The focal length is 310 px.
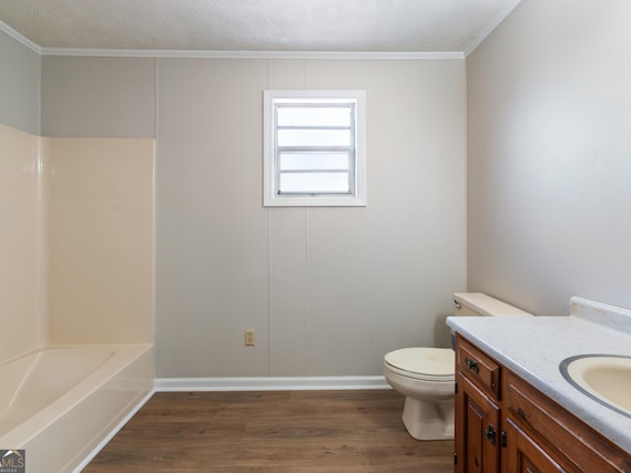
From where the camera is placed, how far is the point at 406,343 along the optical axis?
7.67ft

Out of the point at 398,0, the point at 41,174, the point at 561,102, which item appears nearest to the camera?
the point at 561,102

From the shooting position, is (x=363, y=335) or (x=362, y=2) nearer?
(x=362, y=2)

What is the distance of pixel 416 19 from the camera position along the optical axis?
76.0 inches

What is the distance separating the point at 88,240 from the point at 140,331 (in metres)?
0.75

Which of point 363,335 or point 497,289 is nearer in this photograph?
point 497,289

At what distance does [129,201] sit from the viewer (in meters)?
2.23

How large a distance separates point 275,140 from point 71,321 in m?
1.96

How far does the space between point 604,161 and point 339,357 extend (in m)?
1.85

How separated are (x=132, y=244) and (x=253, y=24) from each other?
1680mm

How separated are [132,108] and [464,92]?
241 centimetres

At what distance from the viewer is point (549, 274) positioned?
1545mm

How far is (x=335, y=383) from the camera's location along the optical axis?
230 centimetres

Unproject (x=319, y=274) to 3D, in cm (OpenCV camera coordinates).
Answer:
(3, 28, 231)

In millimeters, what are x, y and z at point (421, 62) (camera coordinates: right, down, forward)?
(777, -1275, 2319)

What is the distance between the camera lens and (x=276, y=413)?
200cm

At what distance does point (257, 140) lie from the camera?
227 cm

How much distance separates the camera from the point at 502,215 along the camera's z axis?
1914mm

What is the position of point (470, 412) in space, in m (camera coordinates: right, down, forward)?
(0.59, 0.67, 1.21)

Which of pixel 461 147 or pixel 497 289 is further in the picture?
pixel 461 147

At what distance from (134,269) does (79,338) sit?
62 cm

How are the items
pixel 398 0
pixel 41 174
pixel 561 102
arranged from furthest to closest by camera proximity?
pixel 41 174 → pixel 398 0 → pixel 561 102

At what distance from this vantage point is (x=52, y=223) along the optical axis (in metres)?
2.19
